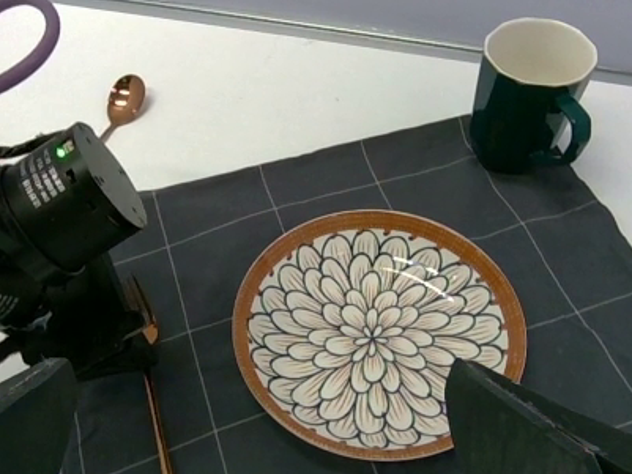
Tell me the distance between the camera and the plate at (380, 329).
[A] 2135 mm [B] 997 mm [C] 466 mm [D] 4569 mm
[C] 466 mm

How far is the plate at (380, 329) displaced sideways from the gripper fingers?
[A] 92 mm left [B] 92 mm right
[B] 92 mm right

